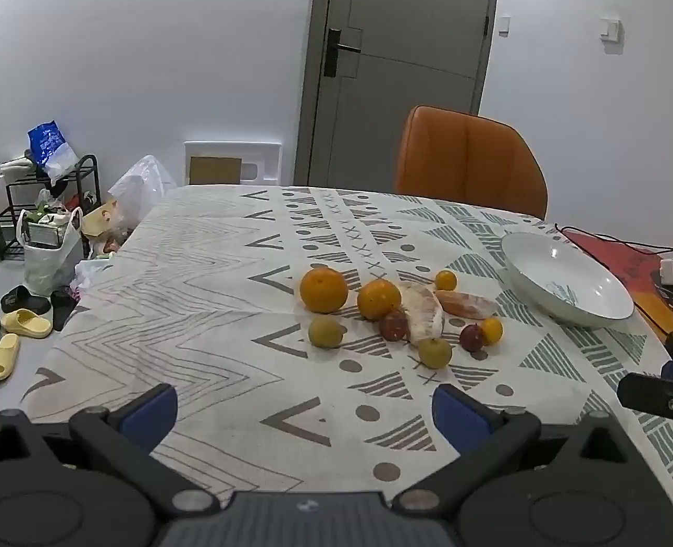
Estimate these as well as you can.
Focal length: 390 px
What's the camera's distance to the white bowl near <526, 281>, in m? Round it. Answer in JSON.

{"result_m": 0.4}

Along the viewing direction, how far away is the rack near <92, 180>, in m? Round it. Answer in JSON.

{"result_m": 1.6}

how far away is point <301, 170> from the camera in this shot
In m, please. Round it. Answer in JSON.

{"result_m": 1.8}

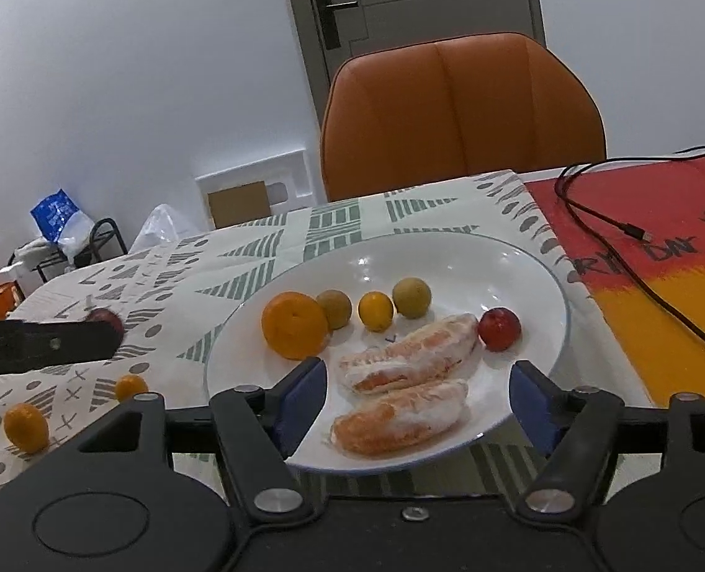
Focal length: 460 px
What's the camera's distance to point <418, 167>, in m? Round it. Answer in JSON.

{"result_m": 0.7}

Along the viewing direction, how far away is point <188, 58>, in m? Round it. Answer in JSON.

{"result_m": 1.5}

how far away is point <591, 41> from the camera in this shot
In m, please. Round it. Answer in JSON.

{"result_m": 1.1}

